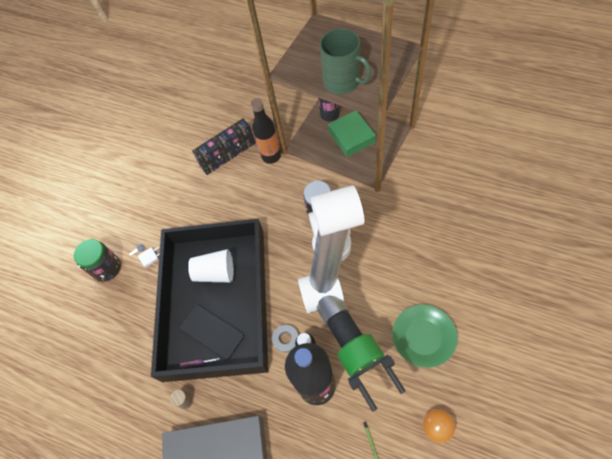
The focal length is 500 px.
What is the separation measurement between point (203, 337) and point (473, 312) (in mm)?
663

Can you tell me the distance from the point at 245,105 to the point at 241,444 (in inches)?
38.95

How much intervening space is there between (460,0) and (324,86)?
83.2 cm

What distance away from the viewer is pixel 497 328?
1.176 metres

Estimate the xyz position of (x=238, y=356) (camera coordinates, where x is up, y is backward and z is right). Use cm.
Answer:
(-31.0, -120.4, -16.5)

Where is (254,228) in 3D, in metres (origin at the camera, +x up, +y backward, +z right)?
(0.003, -1.314, -0.137)

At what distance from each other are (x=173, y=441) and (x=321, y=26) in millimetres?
1043

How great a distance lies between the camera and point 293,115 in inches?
60.11

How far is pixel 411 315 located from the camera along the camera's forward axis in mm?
1198

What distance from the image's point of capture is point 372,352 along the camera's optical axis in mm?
968

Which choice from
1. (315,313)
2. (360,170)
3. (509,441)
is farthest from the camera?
(360,170)

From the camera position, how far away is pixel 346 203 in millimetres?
895

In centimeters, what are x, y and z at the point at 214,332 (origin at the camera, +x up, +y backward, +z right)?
(-25.5, -122.9, -22.7)

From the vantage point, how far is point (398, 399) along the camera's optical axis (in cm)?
112.7

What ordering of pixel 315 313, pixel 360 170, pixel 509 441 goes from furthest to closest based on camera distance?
pixel 360 170 > pixel 315 313 > pixel 509 441

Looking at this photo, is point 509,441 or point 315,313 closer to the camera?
point 509,441

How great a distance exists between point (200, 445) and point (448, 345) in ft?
1.970

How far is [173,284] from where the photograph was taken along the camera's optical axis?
4.288 ft

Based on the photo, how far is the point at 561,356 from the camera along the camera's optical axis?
3.721 ft

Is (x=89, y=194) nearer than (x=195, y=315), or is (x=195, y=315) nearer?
(x=195, y=315)

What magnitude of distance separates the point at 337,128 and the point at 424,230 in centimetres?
39.0

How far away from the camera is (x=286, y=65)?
120.4 centimetres
